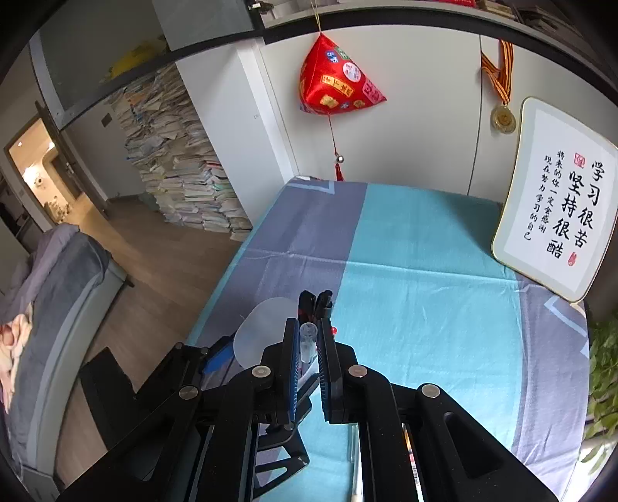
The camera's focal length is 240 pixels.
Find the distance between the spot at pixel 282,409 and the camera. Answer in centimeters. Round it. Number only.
7
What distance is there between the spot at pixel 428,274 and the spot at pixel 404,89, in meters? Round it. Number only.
0.43
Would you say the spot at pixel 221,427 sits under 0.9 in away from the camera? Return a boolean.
false
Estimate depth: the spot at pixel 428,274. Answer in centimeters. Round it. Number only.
28
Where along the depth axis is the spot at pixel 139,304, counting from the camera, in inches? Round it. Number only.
43
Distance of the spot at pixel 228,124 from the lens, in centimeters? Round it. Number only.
59
